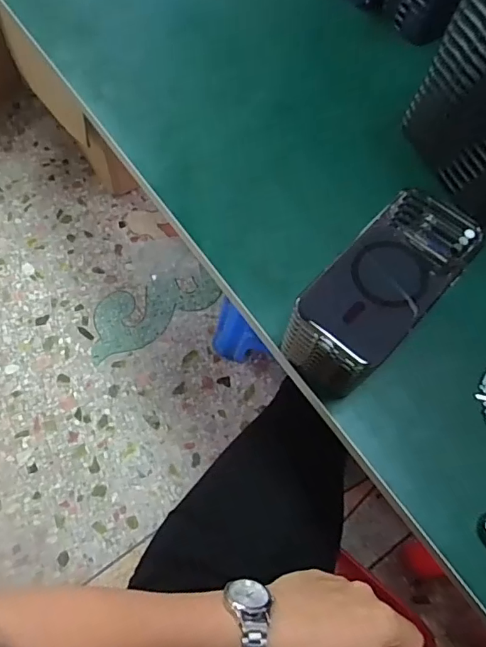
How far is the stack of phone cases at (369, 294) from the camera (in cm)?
40.6
